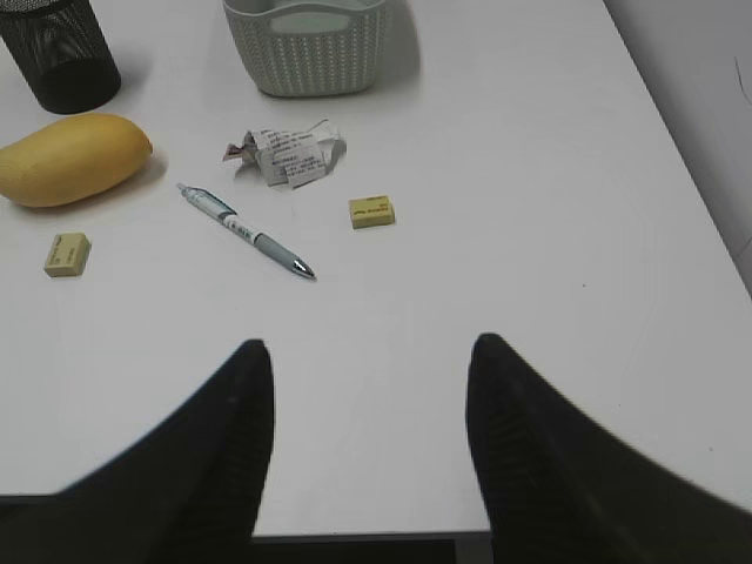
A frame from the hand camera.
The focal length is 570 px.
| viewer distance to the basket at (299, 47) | 49 centimetres |
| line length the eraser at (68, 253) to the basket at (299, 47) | 24 centimetres |
